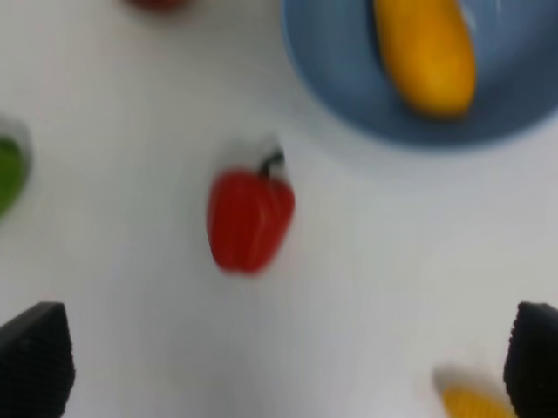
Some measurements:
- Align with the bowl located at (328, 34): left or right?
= right
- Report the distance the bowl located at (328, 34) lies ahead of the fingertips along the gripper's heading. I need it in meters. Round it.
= 0.31
